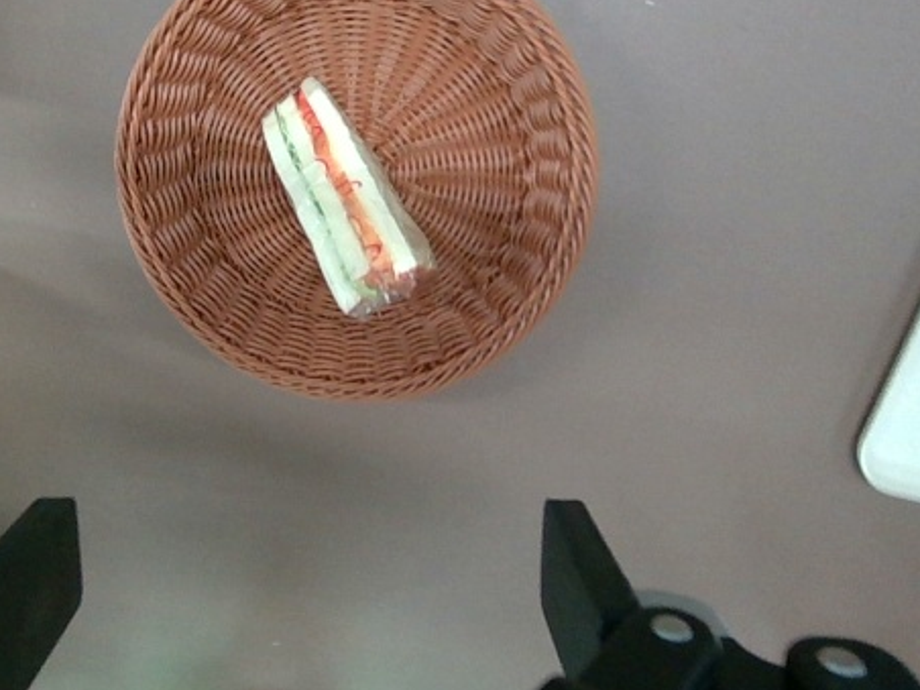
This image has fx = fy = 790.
the round reddish-brown wicker basket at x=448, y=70 relative to the jaws, all three axes please
Answer:
6.0 centimetres right, 11.4 centimetres up and 35.7 centimetres forward
